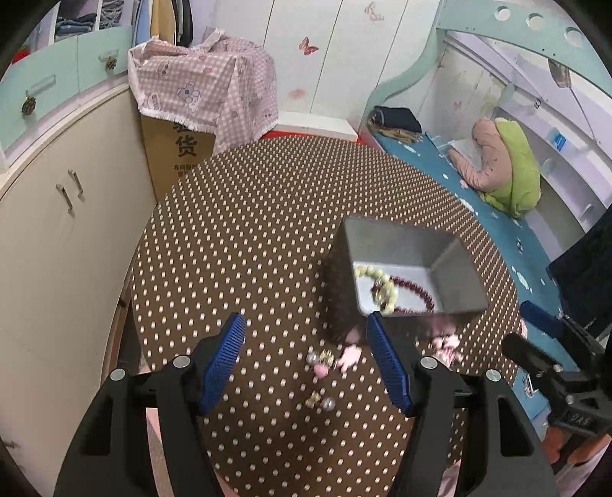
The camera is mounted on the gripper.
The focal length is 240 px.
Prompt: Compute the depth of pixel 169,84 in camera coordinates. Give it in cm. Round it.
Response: 60 cm.

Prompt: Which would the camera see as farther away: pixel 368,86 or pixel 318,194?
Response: Pixel 368,86.

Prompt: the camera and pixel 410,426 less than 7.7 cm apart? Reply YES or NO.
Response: NO.

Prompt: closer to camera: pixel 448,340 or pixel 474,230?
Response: Pixel 448,340.

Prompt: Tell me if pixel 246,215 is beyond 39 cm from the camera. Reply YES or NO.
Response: NO.

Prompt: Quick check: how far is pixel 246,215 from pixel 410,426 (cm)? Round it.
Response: 29 cm.

